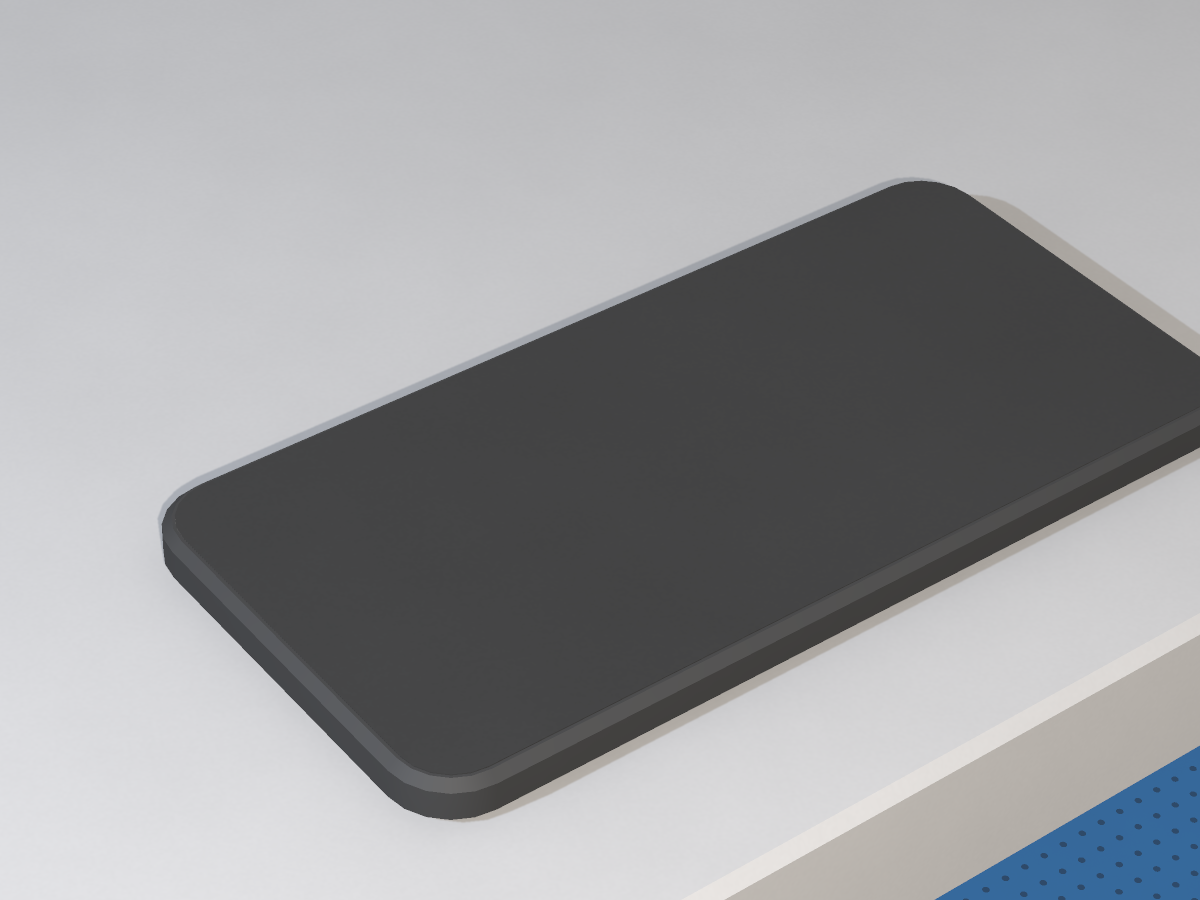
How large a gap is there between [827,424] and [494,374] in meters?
0.052

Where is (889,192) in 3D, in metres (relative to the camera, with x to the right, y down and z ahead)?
(0.049, -0.043, 0.555)

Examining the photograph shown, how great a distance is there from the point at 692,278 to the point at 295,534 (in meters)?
0.089

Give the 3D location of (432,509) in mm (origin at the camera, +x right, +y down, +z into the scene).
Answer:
(-25, 9, 487)

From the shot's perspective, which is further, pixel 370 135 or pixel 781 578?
pixel 370 135

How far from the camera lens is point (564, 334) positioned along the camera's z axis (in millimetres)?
521

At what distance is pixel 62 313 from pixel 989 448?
0.151 m

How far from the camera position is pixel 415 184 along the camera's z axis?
0.566 meters

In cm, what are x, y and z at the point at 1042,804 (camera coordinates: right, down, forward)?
(6.5, 5.2, 48.5)

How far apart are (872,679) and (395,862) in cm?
7.7

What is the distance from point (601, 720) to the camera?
455 mm

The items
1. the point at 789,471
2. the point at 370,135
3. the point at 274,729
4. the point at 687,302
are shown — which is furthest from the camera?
the point at 370,135

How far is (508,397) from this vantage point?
1.668ft

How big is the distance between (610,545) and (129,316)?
0.100m

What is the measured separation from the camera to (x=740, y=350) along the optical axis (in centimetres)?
52.0

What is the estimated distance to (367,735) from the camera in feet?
1.479

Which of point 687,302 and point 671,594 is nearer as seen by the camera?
point 671,594

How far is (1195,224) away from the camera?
1.855 ft

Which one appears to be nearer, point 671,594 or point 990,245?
point 671,594

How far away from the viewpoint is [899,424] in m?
0.507

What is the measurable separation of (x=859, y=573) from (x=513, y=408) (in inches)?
2.46

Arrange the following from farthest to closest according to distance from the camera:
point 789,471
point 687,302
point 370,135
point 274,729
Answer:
point 370,135, point 687,302, point 789,471, point 274,729

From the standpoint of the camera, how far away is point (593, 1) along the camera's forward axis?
61.4 cm
